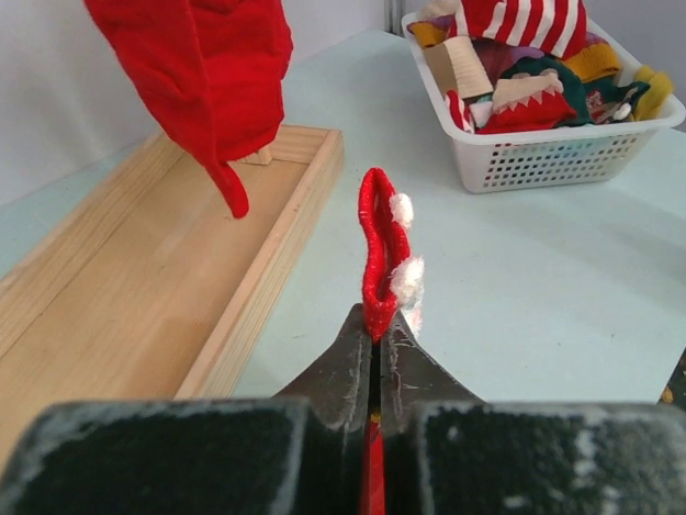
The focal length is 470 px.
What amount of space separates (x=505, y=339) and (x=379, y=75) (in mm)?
530

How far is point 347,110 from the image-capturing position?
713mm

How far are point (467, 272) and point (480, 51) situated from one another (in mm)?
298

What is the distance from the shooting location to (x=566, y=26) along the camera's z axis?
0.533 m

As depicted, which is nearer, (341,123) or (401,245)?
(401,245)

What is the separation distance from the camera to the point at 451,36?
1.924 ft

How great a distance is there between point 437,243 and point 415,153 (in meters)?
0.170

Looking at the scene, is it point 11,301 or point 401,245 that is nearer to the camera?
point 401,245

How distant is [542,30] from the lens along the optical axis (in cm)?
53.8

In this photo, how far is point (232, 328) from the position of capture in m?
0.396

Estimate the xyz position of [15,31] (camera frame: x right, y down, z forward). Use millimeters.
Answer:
(-353, -245, 539)

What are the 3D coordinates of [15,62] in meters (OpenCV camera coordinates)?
(-0.362, -0.218, 0.554)

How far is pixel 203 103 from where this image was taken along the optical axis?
0.294 m

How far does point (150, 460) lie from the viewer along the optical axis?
0.108 feet

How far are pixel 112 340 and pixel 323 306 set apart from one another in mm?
197

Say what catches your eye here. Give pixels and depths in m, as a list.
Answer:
- red sock (382, 245): 0.143 m

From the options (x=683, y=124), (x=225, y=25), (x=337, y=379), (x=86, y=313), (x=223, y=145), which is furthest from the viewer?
(x=683, y=124)

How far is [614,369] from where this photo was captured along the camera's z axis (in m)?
0.391
